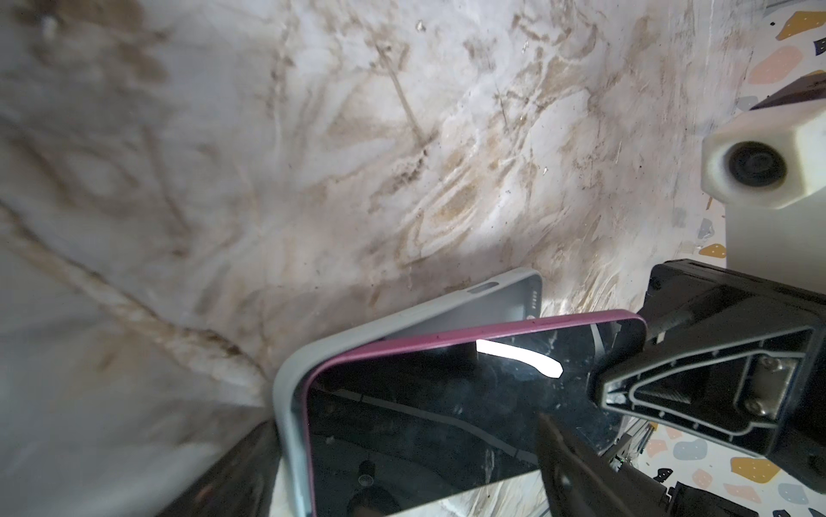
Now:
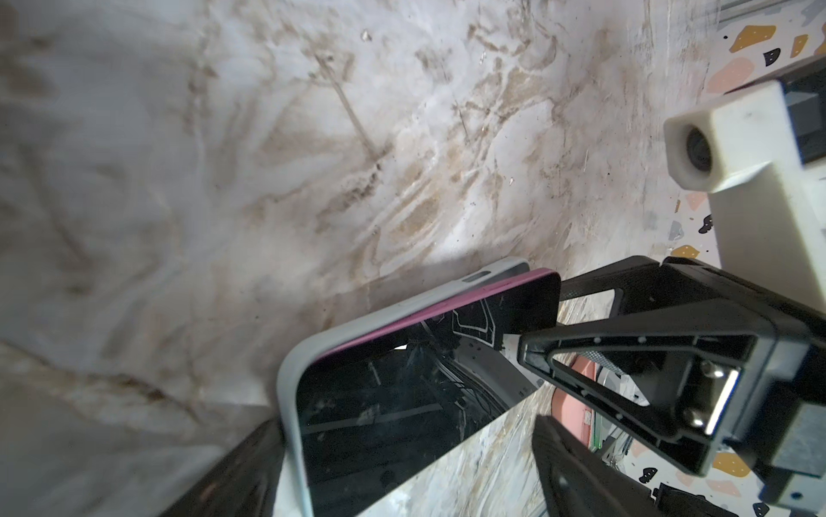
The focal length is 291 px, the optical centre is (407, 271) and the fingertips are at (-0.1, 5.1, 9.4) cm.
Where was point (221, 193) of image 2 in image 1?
[292, 172]
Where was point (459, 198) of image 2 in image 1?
[496, 185]
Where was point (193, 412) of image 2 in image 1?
[262, 368]
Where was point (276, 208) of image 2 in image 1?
[336, 188]
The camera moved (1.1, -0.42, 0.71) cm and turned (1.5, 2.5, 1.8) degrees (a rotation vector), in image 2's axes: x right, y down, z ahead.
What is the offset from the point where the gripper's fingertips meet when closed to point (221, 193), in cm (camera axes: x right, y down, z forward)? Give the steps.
In image 1: (292, 172)
Lens distortion: small
With the camera's turn undone = (292, 172) rotated by (-1.5, -2.5, -1.8) degrees = (275, 183)
Disparity in x = 275 - 221 = 54 px
Pixels from centre = 275 - 407 = -132 px
Depth = (focal length * move right - pixels from centre * move ahead) / disparity = (291 * 1.1 - (-132) * 0.71) / 54 = (320.1 - (-93.72)) / 54 = 413.82 / 54 = 7.7 cm
Right of the camera: about -4.9 cm
Down from the camera: about -1.9 cm
From the fingertips = (right, down, depth) - fingertips = (-4.9, -1.9, 7.7) - (-0.1, 5.1, 9.4) = (-4.8, -7.0, -1.7) cm
Between the fingers? no
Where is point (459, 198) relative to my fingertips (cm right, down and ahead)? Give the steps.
In image 1: (496, 185)
Lens distortion: small
With the camera's turn undone = (496, 185) rotated by (-1.5, -2.5, -1.8) degrees = (479, 192)
Disparity in x = 479 - 459 = 20 px
Pixels from centre = 479 - 407 = 72 px
Depth = (focal length * move right - pixels from centre * move ahead) / disparity = (291 * 1.1 - 72 * 0.71) / 20 = (320.1 - 51.12) / 20 = 268.98 / 20 = 13.4 cm
Right of the camera: about 2.4 cm
Down from the camera: about -3.2 cm
From the fingertips = (right, down, depth) - fingertips = (2.4, -3.2, 13.4) - (-0.1, 5.1, 9.4) = (2.5, -8.3, 4.0) cm
Between the fingers? no
